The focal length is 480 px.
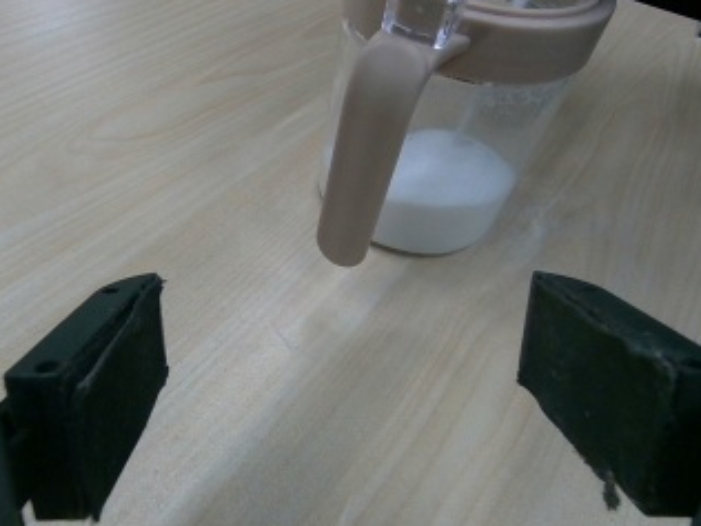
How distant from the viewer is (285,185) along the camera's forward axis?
212mm

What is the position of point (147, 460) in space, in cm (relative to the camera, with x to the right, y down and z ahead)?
(-5.7, 5.5, 12.9)

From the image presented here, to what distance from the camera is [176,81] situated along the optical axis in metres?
0.252

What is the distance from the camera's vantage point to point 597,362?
0.080 m

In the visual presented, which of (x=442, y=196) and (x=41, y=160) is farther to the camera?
(x=41, y=160)

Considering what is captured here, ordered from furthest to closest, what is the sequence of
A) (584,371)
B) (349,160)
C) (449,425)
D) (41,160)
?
1. (41,160)
2. (449,425)
3. (349,160)
4. (584,371)

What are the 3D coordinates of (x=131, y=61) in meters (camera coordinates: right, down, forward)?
(-0.122, -0.113, 0.258)

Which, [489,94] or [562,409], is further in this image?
[489,94]

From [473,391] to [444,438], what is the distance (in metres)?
0.020

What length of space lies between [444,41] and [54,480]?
0.402ft

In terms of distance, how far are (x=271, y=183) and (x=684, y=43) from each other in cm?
37.3

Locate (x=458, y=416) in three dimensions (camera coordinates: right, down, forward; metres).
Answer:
(0.034, 0.048, 0.156)

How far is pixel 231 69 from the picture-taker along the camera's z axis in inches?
10.52

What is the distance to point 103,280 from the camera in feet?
0.536

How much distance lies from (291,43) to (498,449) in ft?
0.846

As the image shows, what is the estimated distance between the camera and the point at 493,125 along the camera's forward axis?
155 mm

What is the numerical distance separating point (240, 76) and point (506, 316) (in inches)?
7.45

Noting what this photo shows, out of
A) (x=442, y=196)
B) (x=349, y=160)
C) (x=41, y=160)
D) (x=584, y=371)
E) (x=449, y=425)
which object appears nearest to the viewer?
(x=584, y=371)

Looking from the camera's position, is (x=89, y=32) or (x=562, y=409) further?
(x=89, y=32)

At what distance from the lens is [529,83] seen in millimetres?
137

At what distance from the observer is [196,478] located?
0.128m

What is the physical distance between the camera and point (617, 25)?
1.324 ft

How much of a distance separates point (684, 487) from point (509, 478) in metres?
0.081
